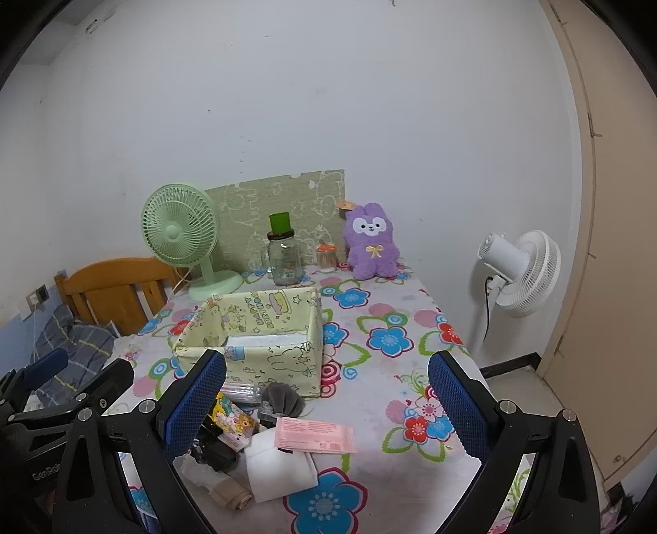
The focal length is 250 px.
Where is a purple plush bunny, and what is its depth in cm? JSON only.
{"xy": [372, 242], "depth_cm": 63.9}
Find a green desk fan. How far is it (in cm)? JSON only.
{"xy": [183, 242], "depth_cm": 52.8}
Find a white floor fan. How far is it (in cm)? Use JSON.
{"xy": [522, 275], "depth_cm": 58.5}
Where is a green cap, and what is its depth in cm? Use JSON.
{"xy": [280, 222], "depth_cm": 61.1}
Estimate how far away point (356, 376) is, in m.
0.355
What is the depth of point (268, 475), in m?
0.200
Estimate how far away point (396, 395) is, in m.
0.311
